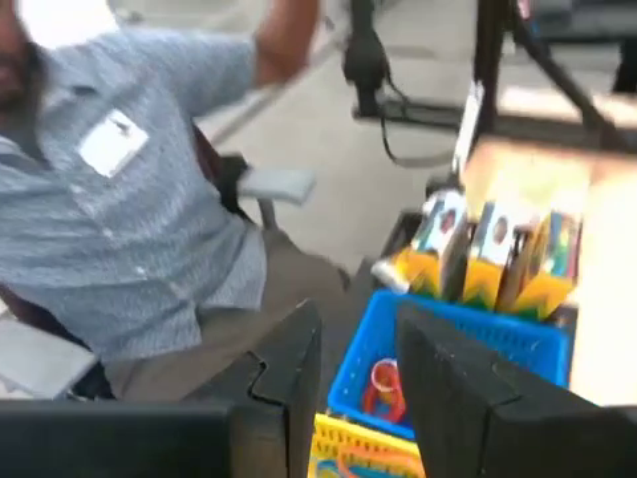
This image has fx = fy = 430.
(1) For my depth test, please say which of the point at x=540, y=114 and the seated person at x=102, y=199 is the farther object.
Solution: The point at x=540, y=114.
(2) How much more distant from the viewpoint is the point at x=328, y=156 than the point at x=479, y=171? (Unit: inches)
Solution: 54.1 inches.
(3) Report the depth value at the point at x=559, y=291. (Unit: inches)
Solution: 12.3 inches.
